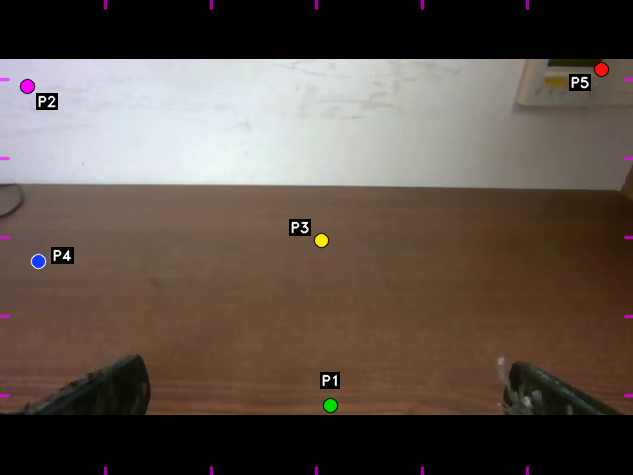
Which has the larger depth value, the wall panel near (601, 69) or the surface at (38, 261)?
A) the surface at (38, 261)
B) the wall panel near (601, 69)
B)

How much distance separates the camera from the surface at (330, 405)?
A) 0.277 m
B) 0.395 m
A)

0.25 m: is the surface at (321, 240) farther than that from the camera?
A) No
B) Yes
B)

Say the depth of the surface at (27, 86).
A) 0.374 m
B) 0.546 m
B)

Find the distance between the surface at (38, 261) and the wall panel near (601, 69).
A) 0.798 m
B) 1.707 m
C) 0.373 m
A)

